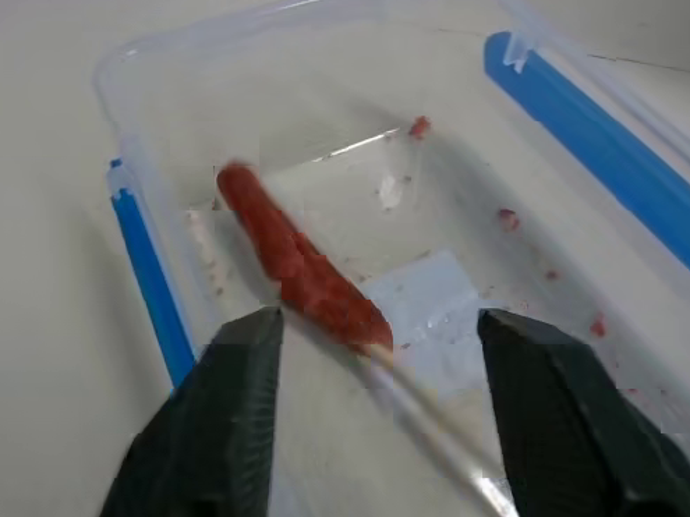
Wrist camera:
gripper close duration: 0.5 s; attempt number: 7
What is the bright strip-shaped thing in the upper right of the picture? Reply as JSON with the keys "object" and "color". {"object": "container clip", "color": "blue"}
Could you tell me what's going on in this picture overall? A reddish, sausage-like item on a thin stick lies in a clear plastic container with blue clips on its sides. Small red bits are scattered around the bottom of the container. Two dark gripper fingers reach in from the lower part of the view, on either side of the stick.
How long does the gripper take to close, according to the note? 0.5 s
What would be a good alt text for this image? Two dark gripper fingers over a clear container holding a red, sausage-like item on a stick.
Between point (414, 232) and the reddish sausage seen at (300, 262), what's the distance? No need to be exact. About 0.05 meters apart.
